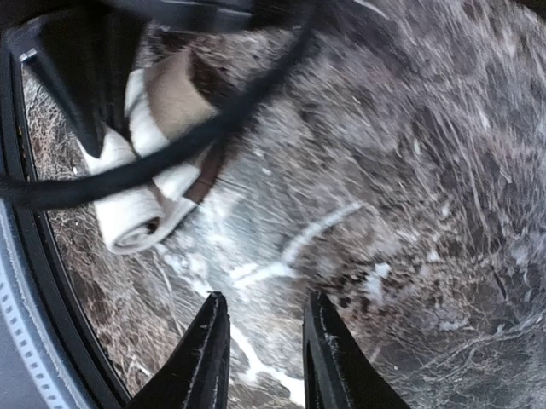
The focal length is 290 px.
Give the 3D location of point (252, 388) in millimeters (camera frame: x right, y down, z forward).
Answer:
(-7, 97, 135)

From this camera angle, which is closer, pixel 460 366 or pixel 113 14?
pixel 113 14

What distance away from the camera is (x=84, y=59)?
8.8 centimetres

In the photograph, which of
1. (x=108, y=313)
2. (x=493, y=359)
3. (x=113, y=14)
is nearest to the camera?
(x=113, y=14)

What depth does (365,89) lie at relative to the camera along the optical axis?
0.402 feet

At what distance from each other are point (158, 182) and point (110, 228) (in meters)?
0.031

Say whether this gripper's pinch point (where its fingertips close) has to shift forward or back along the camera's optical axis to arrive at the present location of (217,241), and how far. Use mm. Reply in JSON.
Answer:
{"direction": "forward", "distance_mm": 58}

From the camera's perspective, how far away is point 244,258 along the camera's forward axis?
0.135m

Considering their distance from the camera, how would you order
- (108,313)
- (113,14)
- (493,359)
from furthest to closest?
(108,313), (493,359), (113,14)

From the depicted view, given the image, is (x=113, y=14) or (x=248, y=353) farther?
(x=248, y=353)

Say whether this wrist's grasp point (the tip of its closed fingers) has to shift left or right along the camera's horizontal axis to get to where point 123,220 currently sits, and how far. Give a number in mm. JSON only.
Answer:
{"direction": "left", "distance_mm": 63}

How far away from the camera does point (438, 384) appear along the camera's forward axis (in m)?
0.113

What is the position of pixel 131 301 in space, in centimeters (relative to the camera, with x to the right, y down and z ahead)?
(-7.6, 5.5, 15.0)

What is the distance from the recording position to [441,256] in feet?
0.378

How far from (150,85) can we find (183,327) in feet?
0.418

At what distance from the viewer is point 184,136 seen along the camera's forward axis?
129 mm

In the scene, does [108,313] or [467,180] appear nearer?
[467,180]

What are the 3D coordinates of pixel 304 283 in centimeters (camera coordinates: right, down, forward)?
(1.8, 3.6, 12.9)

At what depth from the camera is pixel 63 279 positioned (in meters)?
0.164

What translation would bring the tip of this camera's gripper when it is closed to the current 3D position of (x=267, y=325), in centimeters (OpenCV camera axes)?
(0.0, 2.8, 5.2)

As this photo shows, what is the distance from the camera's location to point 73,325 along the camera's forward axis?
16.3 cm

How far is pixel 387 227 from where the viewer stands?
12.1 cm

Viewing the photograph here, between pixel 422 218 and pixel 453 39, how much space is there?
0.310ft

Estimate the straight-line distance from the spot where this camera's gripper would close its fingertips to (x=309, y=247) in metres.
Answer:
0.053

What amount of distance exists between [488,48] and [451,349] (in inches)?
6.15

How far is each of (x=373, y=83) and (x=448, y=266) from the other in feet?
0.301

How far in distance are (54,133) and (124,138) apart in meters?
0.089
